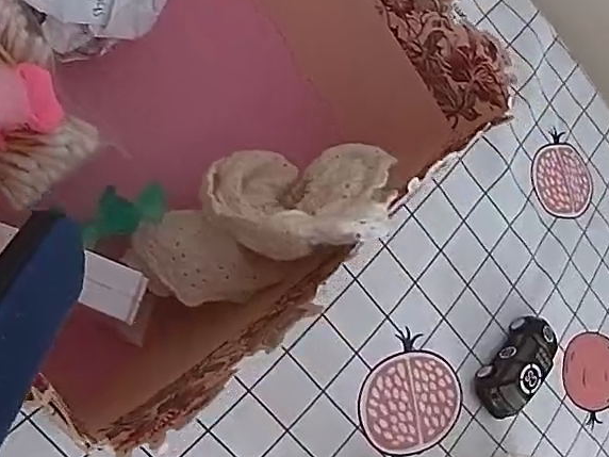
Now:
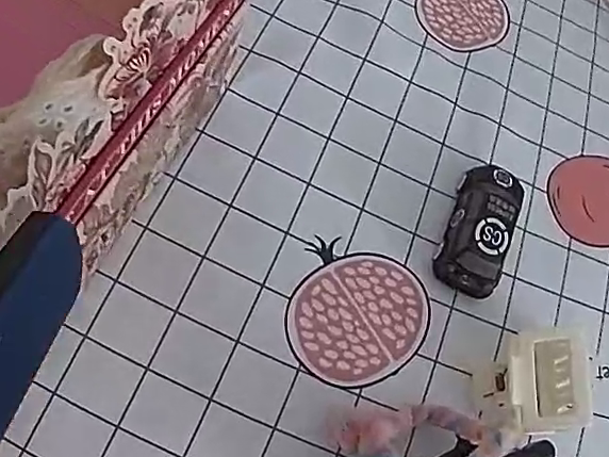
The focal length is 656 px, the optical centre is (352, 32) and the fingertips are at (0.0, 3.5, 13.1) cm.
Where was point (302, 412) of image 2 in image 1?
out of view
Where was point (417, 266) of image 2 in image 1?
[463, 377]
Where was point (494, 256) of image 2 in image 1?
[526, 394]
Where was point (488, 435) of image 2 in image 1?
out of view
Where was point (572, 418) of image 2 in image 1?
out of view
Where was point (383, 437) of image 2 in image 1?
out of view
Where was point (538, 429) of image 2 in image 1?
out of view
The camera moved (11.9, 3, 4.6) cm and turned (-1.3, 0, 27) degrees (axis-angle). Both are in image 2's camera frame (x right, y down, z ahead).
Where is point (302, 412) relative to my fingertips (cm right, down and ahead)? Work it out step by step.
Same point in image 1: out of view, so can't triangulate
Depth ≈ 24.8 cm
Right of the camera ≈ -2.2 cm
Down from the camera ≈ 16.4 cm
From the fingertips = (right, down, depth) − fingertips = (-2.2, 16.4, 24.8) − (0.0, 3.5, 13.1) = (-2.2, 12.9, 11.7) cm
Between the fingers? no
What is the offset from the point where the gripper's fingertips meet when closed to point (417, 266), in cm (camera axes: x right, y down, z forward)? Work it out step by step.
Same point in image 1: (463, 377)
Lens distortion: too large to triangulate
Depth ≈ 30.8 cm
Right of the camera ≈ 3.2 cm
Down from the camera ≈ 11.6 cm
From the fingertips = (right, down, depth) − fingertips = (3.2, 11.6, 30.8) − (0.0, 3.5, 13.1) = (3.2, 8.1, 17.7) cm
Between the fingers? no
